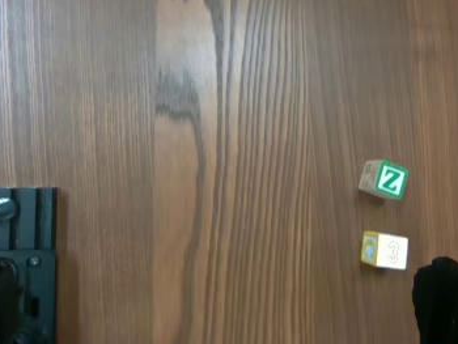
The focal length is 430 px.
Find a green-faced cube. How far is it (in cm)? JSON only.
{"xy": [384, 179], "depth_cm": 39.8}
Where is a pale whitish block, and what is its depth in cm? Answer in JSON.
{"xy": [384, 246], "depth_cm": 39.1}
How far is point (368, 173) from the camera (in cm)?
41.8
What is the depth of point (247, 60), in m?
0.421
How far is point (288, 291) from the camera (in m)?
0.401
